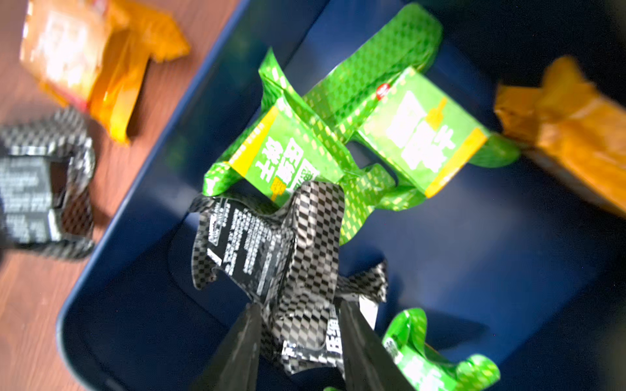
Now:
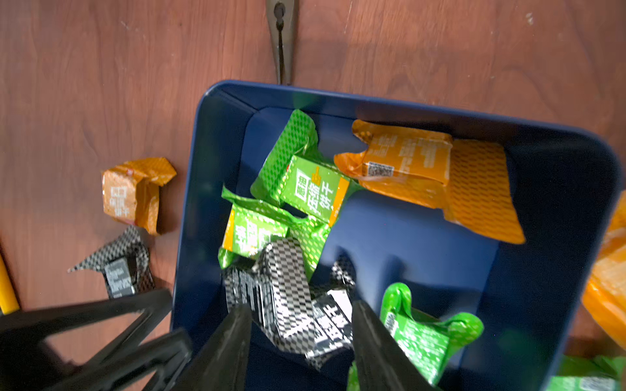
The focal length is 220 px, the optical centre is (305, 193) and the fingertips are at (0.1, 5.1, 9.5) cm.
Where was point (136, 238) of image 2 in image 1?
[78, 135]
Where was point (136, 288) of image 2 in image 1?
[59, 216]
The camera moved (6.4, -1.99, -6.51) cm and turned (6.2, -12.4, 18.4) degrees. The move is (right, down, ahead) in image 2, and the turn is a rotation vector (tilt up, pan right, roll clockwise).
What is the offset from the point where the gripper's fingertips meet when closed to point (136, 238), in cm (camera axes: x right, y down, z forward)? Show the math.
Same point in image 1: (78, 135)
Lens distortion: small
Without the rotation = (78, 135) rotated by (-6.2, 12.4, -18.4) degrees = (158, 222)
Parallax in x = 158 − 136 = 22 px
Pixels from centre = 158 − 305 = -147 px
Depth = (focal length × move right − pixels from centre × move ahead) / parallax = (220 × 6.4 − (-147) × (-6.51)) / 22 = (1408 − 956.97) / 22 = 451.03 / 22 = 20.5 cm
Right of the camera ≈ -15.7 cm
Down from the camera ≈ 4.0 cm
Offset = (right, down, depth) − fingertips = (-15.7, 4.0, 20.5) − (0.1, 5.1, 9.5) = (-15.8, -1.1, 11.0) cm
Would closing now pinch that exact spot? no
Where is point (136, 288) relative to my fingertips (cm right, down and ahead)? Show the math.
Same point in image 1: (59, 216)
Lens distortion: small
Without the rotation = (59, 216) rotated by (-6.2, 12.4, -18.4) degrees = (159, 293)
Parallax in x = 159 − 136 = 23 px
Pixels from centre = 159 − 305 = -146 px
Depth = (focal length × move right − pixels from centre × move ahead) / parallax = (220 × 6.4 − (-146) × (-6.51)) / 23 = (1408 − 950.46) / 23 = 457.54 / 23 = 19.9 cm
Right of the camera ≈ -15.3 cm
Down from the camera ≈ 8.1 cm
Offset = (right, down, depth) − fingertips = (-15.3, 8.1, 19.9) − (0.1, 5.1, 9.5) = (-15.4, 3.0, 10.4) cm
Would closing now pinch that exact spot? no
